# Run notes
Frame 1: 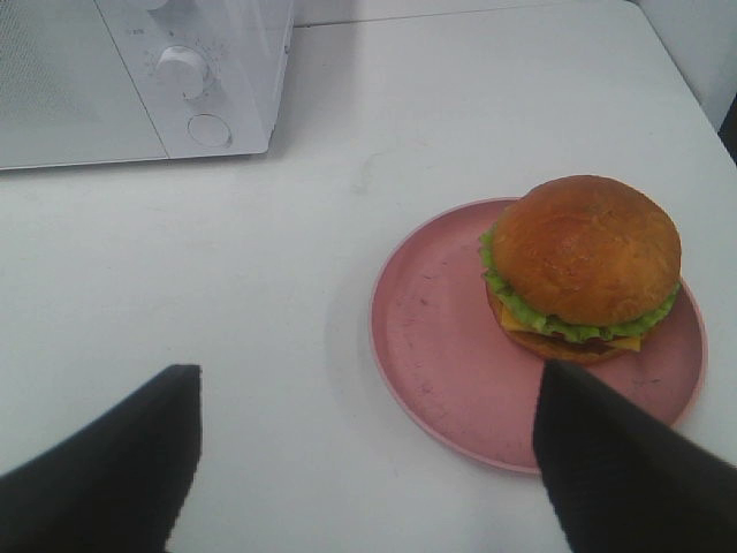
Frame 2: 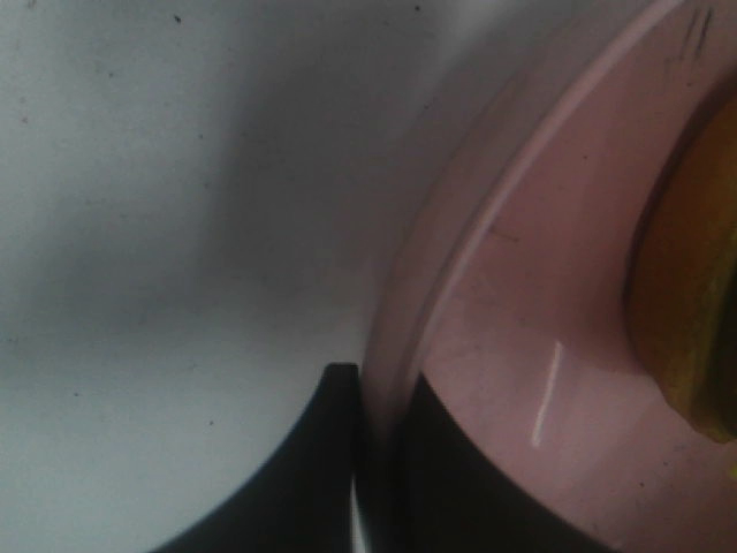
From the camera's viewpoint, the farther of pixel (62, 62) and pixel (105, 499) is pixel (105, 499).
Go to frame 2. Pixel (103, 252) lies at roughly 13.1 centimetres from the camera.
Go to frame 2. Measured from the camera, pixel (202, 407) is 15.4 centimetres away.
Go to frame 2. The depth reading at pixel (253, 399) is 16.0 centimetres.
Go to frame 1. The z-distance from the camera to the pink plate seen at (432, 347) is 39.4 centimetres.
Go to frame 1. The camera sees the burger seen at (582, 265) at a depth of 31.7 centimetres.
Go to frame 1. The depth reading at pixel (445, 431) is 35.7 centimetres.
